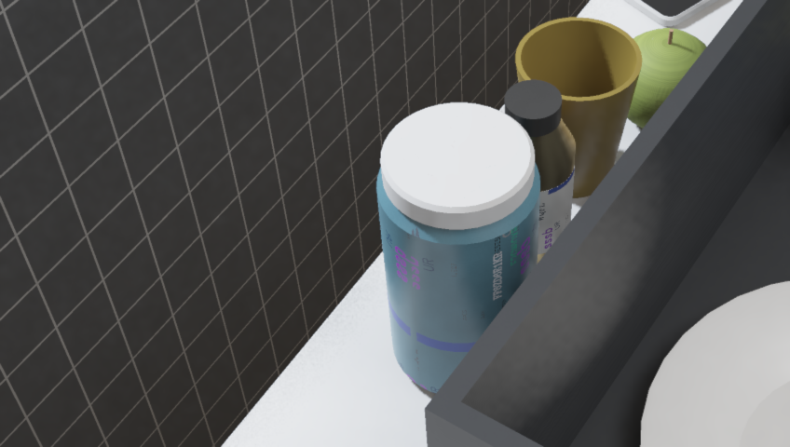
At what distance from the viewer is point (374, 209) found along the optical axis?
147.7cm

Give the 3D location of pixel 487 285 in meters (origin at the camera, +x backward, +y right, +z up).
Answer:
(-0.598, 0.044, -0.029)

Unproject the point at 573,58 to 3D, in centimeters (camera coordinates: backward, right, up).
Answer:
(-75.1, 10.6, 9.8)

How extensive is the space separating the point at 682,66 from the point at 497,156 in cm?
22.2

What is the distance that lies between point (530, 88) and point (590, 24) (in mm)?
93

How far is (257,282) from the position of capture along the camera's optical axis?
1.30 metres

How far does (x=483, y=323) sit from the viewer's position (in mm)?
620

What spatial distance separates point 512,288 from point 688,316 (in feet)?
0.45

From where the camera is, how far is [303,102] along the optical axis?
124.0 cm

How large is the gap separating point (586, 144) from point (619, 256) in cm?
15.6

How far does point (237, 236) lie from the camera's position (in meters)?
1.23

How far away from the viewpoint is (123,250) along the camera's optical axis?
107.6 cm

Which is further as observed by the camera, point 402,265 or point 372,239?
point 372,239

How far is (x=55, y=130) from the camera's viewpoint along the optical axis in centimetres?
94.1

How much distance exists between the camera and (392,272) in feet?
2.03

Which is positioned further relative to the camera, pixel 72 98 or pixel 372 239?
pixel 372 239

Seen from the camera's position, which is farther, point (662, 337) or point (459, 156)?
point (662, 337)
